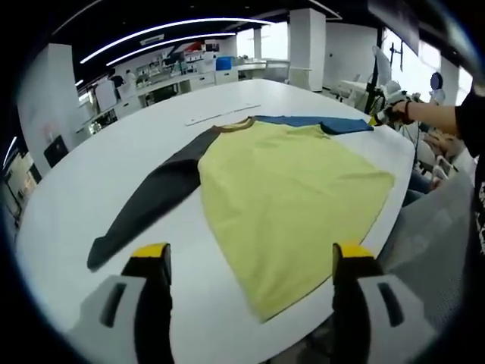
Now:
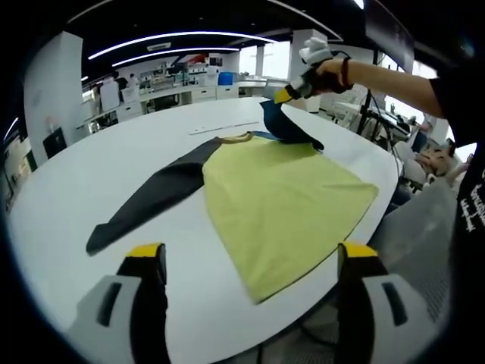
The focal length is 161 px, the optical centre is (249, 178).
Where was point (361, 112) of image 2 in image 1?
[368, 90]
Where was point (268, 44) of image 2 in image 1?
[265, 26]
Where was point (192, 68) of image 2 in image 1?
[189, 57]
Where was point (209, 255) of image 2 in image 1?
[209, 268]
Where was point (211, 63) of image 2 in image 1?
[207, 49]
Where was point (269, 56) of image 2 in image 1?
[267, 38]
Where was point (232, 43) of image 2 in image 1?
[227, 28]
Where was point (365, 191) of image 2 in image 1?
[381, 181]
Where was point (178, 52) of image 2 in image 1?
[173, 43]
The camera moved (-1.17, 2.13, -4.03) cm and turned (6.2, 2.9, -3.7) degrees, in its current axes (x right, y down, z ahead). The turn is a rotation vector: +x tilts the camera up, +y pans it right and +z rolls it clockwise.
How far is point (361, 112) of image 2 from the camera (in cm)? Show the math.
In image 1: (368, 90)
Lens distortion: too large to triangulate
Depth by eye ~ 76.8 cm
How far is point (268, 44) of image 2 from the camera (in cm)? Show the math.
In image 1: (265, 26)
Lens distortion: too large to triangulate
Depth by eye ~ 467.0 cm
